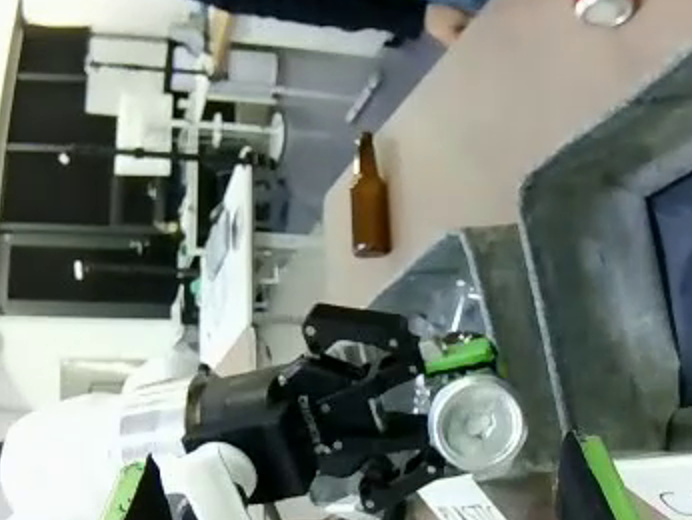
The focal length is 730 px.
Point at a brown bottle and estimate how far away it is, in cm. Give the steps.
Position in the image: (369, 193)
Opposite edges: (365, 132), (372, 256)
Size in pixels = sqrt((372 - 365)^2 + (256 - 132)^2) = 124 px
True size: about 19.4 cm
Depth = focal length * true size / size in pixels = 730 * 19.4 / 124 = 114.2 cm
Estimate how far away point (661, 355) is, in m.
0.500
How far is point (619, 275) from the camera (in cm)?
51.9
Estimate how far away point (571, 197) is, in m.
0.528
